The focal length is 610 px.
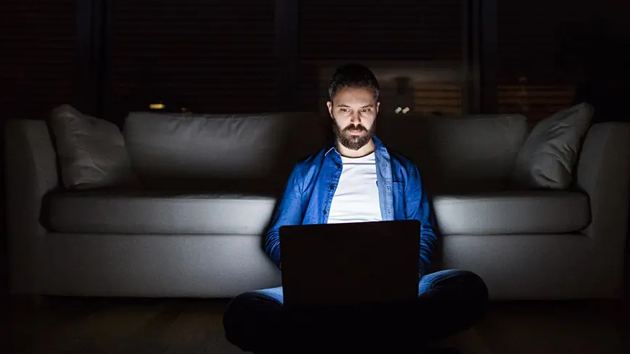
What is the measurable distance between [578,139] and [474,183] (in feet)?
1.76

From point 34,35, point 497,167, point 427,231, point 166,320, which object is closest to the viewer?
point 427,231

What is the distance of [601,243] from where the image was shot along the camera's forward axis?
2155 millimetres

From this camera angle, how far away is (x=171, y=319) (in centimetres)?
216

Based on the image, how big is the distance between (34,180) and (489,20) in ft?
10.4

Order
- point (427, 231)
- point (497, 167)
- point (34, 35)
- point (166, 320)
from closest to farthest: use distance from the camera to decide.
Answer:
point (427, 231)
point (166, 320)
point (497, 167)
point (34, 35)

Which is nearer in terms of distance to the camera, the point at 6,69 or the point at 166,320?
the point at 166,320

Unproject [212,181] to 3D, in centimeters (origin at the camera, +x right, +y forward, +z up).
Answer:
(-47, 282, -2)

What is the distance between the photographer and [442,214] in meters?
2.20

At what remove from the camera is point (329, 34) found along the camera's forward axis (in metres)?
4.45

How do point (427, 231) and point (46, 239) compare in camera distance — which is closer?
point (427, 231)

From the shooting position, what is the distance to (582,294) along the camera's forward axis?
2156 mm

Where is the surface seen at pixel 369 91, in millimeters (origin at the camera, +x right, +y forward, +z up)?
(154, 1719, 243)

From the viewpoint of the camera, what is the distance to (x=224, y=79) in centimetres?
459

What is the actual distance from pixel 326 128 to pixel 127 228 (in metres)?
1.12

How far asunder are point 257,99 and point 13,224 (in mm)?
2439

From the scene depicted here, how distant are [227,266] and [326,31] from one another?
2.63 meters

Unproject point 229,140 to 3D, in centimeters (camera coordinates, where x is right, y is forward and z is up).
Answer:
(-40, 286, 17)

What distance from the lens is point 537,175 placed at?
7.74 feet

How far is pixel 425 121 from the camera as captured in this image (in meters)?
2.91

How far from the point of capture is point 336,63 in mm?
4441

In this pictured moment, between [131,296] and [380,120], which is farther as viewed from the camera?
[380,120]

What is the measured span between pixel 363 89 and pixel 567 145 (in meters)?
1.08
